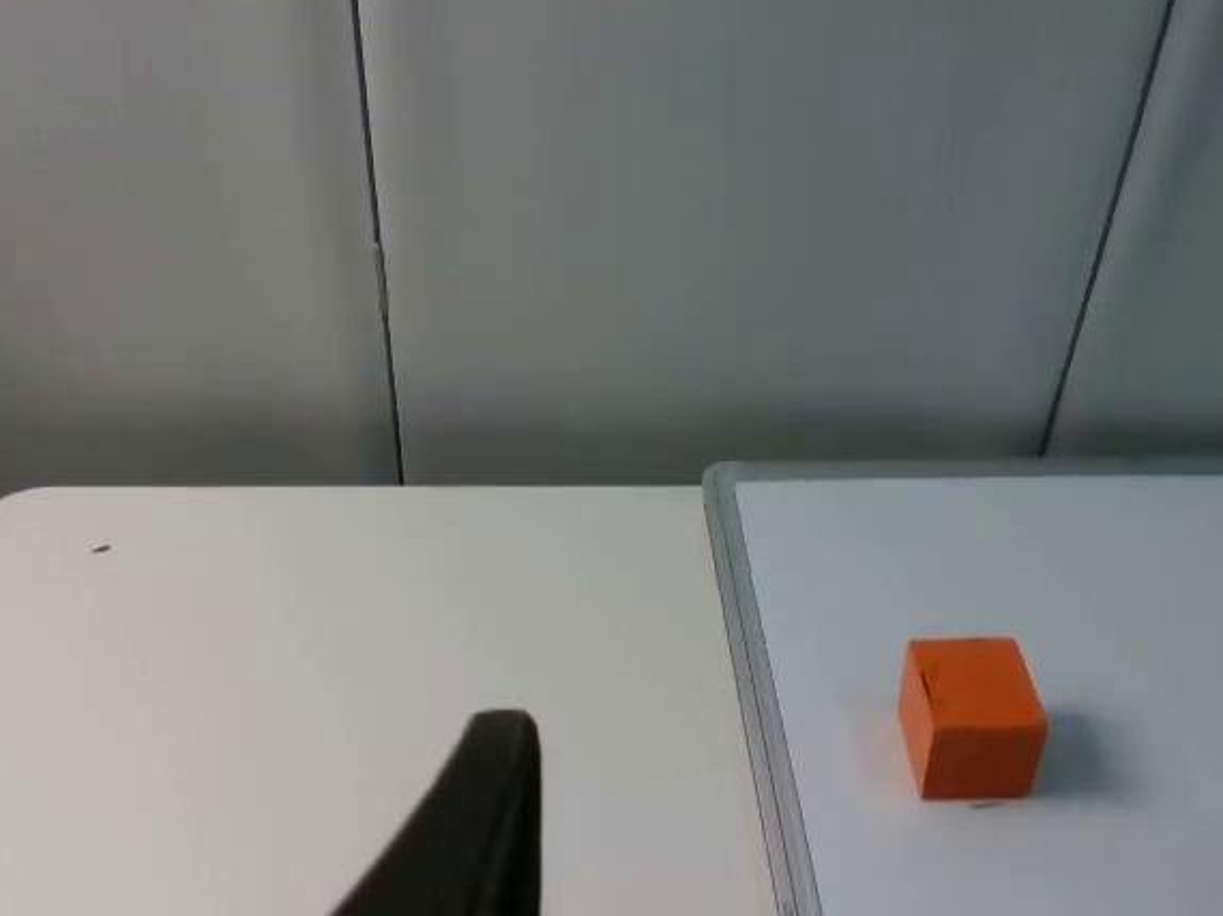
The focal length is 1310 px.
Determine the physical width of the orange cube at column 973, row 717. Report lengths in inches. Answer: 2.6 inches
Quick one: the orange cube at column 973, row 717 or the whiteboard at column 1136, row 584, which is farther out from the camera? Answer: the whiteboard
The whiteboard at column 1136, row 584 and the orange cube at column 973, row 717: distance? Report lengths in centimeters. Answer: 19.6 centimeters
